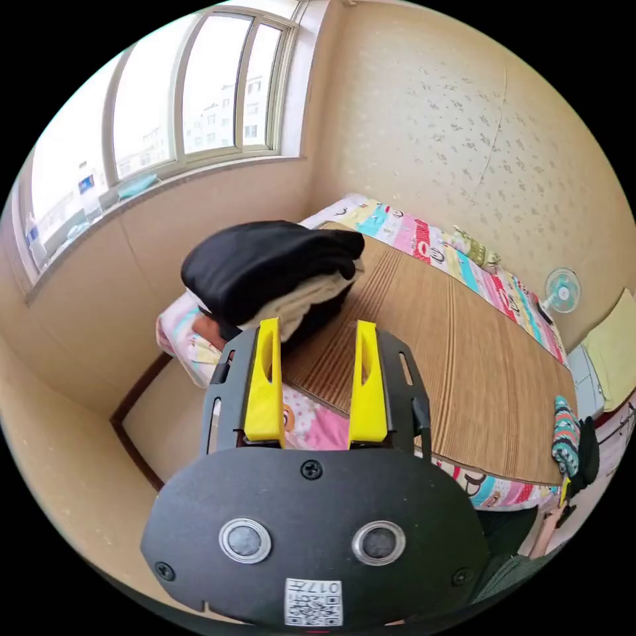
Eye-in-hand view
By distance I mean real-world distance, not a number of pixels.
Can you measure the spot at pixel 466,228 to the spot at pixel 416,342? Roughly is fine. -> approx. 131 cm
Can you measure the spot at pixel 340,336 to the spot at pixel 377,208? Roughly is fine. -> approx. 121 cm
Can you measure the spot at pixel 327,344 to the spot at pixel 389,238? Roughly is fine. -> approx. 77 cm
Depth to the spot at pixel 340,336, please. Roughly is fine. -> approx. 48 cm
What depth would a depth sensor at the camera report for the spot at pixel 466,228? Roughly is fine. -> approx. 108 cm
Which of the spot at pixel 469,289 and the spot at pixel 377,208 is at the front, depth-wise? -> the spot at pixel 469,289
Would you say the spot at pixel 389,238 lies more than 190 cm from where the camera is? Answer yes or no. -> no
